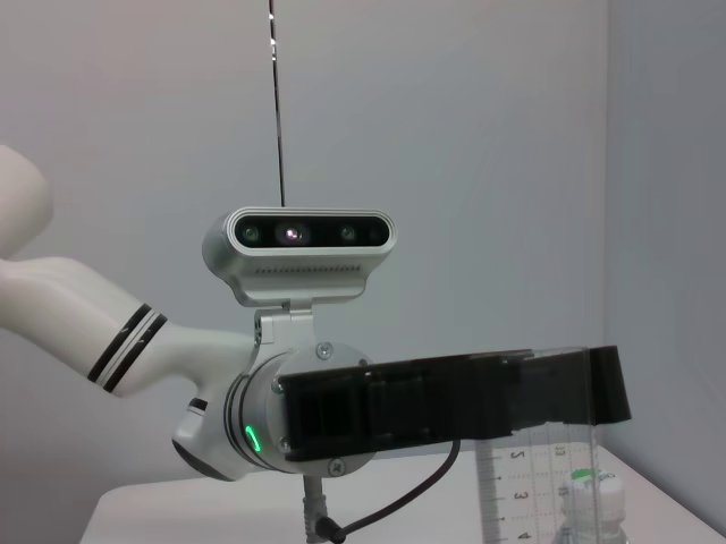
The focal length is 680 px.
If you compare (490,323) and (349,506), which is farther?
(490,323)

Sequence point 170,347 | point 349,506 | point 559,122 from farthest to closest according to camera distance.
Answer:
point 559,122, point 349,506, point 170,347

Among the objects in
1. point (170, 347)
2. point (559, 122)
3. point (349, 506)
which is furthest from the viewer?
point (559, 122)

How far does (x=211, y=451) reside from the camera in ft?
1.37

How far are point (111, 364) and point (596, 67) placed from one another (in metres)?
0.65

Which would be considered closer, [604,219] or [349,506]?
[349,506]

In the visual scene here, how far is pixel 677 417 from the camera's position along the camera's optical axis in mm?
719

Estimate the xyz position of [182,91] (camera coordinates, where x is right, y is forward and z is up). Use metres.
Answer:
(-0.199, 0.730, 0.194)

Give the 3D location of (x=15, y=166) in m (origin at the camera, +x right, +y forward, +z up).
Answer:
(-0.237, 0.464, 0.072)

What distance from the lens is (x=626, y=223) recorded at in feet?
2.60

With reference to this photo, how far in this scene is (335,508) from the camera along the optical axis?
2.343 feet

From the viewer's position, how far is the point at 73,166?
723 millimetres

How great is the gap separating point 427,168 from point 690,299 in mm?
311

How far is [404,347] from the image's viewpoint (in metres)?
0.83

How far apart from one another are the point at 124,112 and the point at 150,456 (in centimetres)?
38.1

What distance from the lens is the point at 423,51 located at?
2.542 ft

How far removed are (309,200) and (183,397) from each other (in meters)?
0.27

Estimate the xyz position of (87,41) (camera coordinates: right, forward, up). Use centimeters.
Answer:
(-28.7, 70.6, 23.8)

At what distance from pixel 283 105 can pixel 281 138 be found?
1.39 inches

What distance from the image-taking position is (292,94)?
0.76 m

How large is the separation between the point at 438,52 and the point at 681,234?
0.33m

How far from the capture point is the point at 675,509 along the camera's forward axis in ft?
2.29

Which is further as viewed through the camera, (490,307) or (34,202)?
(490,307)
